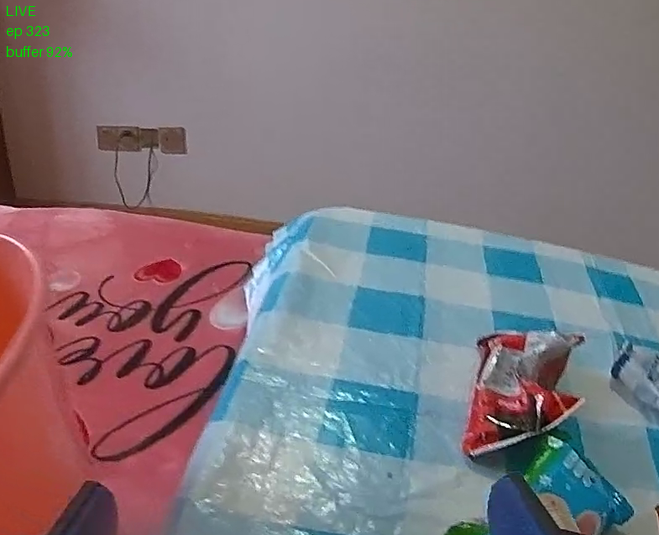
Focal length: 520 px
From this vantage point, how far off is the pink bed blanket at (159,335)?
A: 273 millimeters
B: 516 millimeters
B
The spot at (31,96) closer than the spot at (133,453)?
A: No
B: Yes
A
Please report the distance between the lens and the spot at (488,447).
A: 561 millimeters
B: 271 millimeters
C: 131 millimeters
B
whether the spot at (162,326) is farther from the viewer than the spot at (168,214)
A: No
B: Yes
A
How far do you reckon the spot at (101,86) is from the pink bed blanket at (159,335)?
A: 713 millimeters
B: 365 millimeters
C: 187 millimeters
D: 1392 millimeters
D
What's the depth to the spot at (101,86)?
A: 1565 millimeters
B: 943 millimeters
A
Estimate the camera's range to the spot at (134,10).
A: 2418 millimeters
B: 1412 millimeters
B
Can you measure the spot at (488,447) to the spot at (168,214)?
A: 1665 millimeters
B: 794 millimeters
A
